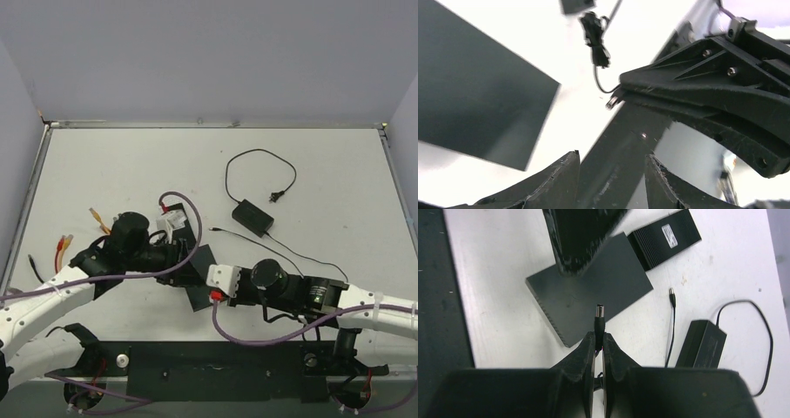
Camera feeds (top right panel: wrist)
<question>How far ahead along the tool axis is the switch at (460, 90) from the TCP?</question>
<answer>around 58mm</answer>
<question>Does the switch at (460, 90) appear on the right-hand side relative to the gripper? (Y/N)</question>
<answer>N</answer>
